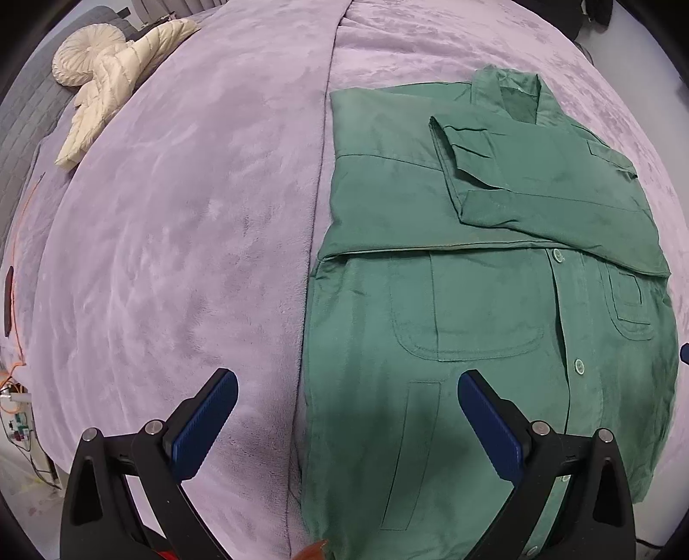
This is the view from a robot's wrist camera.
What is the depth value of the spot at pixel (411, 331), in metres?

about 0.187 metres

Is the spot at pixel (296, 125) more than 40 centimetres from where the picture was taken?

no

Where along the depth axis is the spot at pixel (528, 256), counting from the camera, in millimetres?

about 197 millimetres

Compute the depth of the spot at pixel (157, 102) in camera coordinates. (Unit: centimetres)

about 25.6 centimetres

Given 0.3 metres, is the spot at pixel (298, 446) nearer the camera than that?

yes

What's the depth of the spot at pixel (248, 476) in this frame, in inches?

about 6.4 inches

